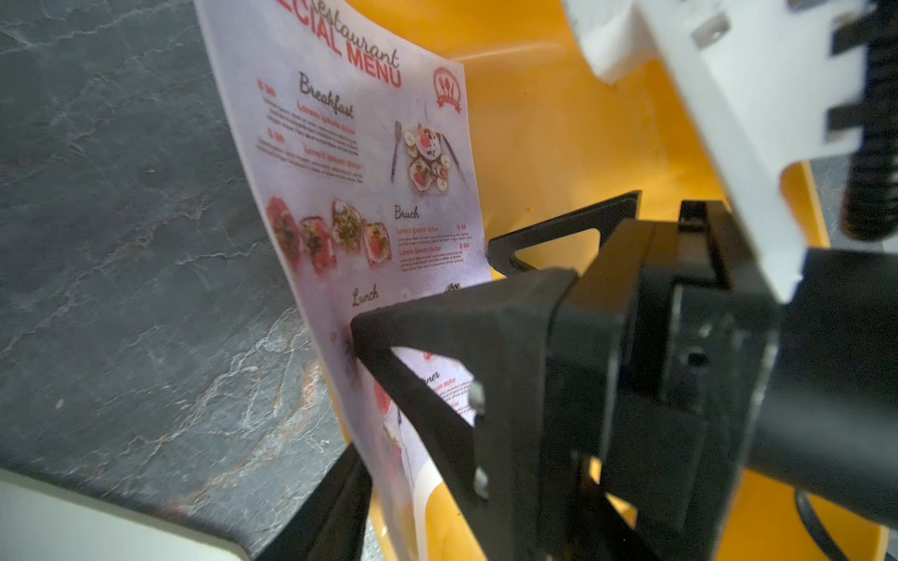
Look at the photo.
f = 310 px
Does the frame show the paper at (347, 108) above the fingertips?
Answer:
yes
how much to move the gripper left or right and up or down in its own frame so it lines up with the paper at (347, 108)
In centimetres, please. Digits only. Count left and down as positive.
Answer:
4.0, -8.6
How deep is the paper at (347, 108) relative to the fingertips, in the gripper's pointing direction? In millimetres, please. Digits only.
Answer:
72
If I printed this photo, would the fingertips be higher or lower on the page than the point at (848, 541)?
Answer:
higher
